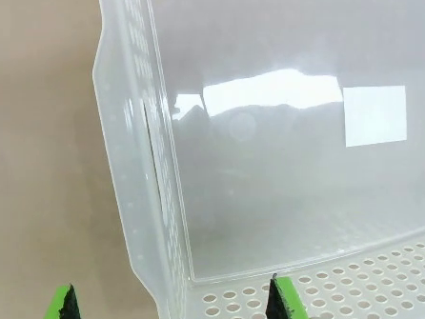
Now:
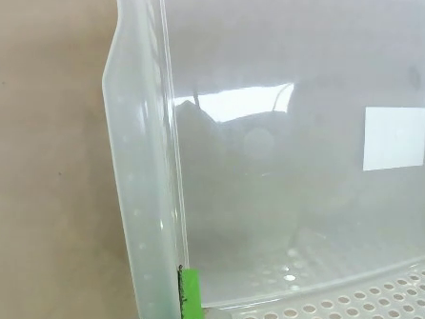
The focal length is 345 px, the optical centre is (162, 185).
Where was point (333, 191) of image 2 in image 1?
out of view
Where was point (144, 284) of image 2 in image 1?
moved
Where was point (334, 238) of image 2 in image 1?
out of view
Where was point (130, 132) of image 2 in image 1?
moved
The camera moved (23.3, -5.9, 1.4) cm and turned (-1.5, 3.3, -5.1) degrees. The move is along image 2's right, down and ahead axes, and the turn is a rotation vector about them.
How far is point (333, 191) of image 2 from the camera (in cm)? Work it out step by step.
Same point in image 1: out of view, so can't triangulate
Depth ≈ 16.8 cm
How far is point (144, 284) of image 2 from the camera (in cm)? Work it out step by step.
Same point in image 1: it moved, so can't triangulate
Depth ≈ 9.4 cm
